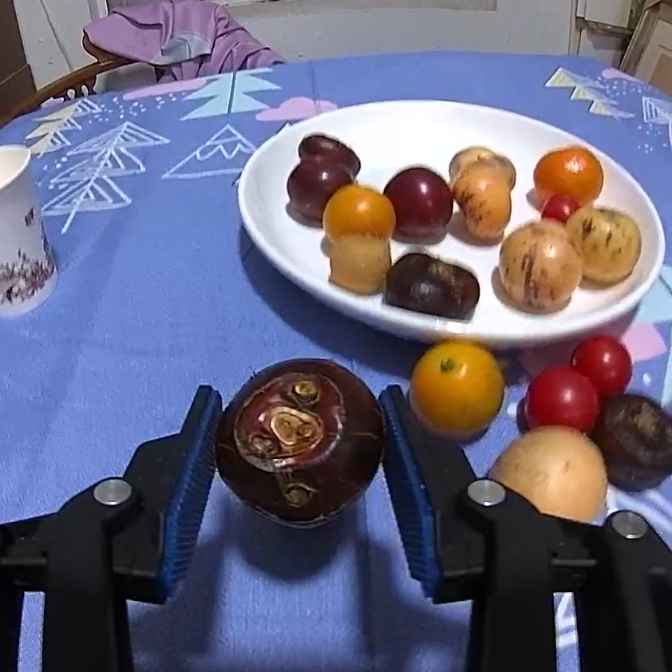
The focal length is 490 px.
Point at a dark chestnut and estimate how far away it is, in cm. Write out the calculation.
Location: (302, 432)
Edges: (236, 394), (367, 486)
Apparent span = √((367 - 236)² + (486 - 394)²) = 160 px
Actual span ≈ 3.7 cm
Depth = focal length · actual span / apparent span = 490 · 3.7 / 160 = 11.3 cm
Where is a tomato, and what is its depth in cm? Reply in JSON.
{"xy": [604, 360], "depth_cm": 17.5}
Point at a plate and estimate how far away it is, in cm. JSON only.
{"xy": [391, 136], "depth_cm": 36.0}
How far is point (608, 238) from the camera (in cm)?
20.6
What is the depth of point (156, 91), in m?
0.520
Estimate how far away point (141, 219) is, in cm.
32.6
